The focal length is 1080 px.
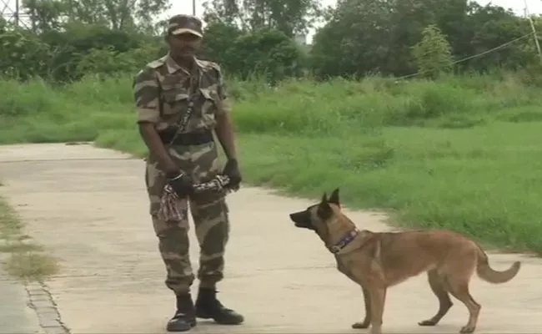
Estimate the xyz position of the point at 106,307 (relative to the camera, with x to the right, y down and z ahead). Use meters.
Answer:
(-1.09, 0.93, 7.14)

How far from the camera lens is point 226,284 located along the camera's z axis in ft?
26.1

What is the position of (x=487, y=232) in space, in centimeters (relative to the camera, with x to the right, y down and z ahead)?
(192, 58, 959)

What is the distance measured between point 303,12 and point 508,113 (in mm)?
36304

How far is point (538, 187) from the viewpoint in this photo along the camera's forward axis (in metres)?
12.2

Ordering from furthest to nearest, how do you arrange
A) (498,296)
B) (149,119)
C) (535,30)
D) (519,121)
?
(535,30) → (519,121) → (498,296) → (149,119)

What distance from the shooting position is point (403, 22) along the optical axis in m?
48.3

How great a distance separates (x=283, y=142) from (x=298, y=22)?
140 ft

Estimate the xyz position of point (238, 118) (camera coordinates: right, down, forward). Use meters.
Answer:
(-0.76, -1.13, 24.89)

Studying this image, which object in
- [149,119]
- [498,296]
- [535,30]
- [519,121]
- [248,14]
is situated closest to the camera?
[149,119]

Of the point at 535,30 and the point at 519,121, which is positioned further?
the point at 535,30

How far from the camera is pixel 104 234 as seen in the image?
35.0ft

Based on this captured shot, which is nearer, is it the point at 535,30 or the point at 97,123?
the point at 97,123

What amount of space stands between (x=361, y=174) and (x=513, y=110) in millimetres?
15044

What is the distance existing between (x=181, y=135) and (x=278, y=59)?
4054 cm

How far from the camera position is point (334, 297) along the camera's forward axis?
745cm

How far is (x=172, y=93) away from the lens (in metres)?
6.18

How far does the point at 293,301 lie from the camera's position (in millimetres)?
7320

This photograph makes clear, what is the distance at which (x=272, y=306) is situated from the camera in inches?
281

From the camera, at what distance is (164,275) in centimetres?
836

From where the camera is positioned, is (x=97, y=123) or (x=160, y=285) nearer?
(x=160, y=285)

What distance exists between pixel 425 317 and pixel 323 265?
6.54ft

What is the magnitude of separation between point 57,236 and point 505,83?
26.8 metres
